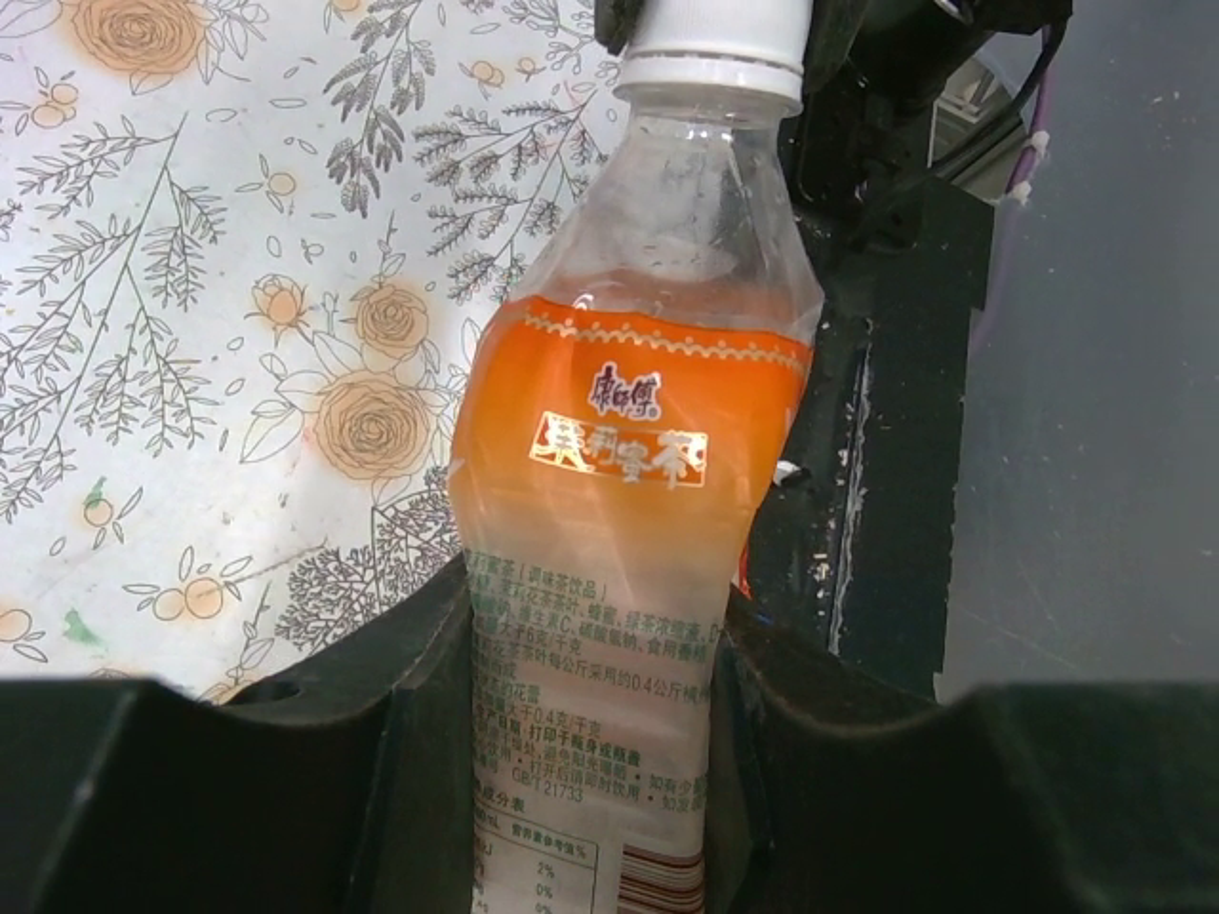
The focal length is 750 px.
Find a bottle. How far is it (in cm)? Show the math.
Position in the image: (640, 372)
Edge pixels: (459, 419), (767, 480)
Size in pixels = sqrt((767 - 459)^2 + (480 - 419)^2) = 314 px
True size ≈ 4.3 cm
Depth = focal length * true size / size in pixels = 750 * 4.3 / 314 = 10.3 cm
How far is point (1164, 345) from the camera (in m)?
0.409
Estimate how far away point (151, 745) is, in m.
0.036
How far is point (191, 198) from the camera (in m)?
0.263
